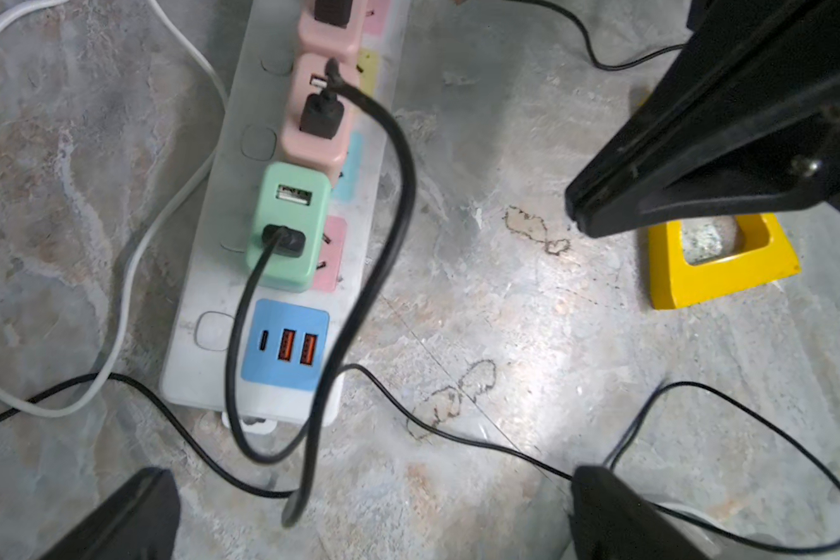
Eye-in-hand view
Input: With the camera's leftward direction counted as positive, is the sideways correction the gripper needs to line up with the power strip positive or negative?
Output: Positive.
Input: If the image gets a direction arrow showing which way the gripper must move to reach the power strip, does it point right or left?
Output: Left.
